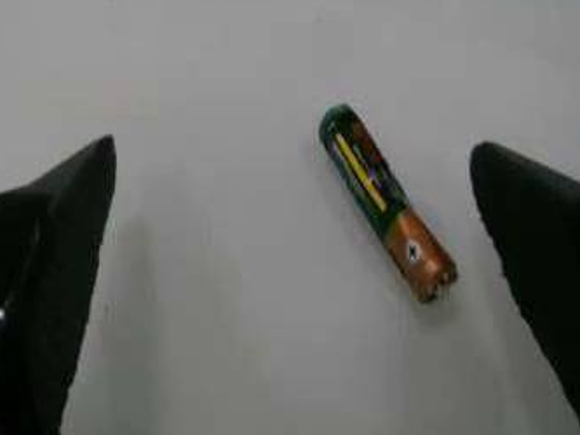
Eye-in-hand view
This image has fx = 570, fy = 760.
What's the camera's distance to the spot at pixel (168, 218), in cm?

13.7 centimetres

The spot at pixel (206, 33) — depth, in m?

0.171 metres

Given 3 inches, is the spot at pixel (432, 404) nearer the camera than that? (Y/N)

N

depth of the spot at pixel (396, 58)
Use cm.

17.1 centimetres

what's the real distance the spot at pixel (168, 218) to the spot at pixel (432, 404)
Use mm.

67 millimetres

